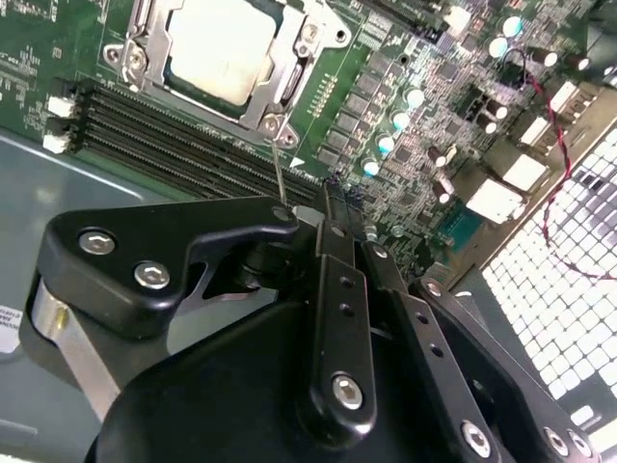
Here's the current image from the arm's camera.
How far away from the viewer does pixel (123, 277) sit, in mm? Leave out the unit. 68
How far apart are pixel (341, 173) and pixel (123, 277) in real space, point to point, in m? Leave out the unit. 0.158
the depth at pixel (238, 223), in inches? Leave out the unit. 3.9
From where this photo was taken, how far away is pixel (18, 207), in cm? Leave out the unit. 16.9
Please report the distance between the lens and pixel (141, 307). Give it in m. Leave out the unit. 0.066
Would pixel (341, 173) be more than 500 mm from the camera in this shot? no
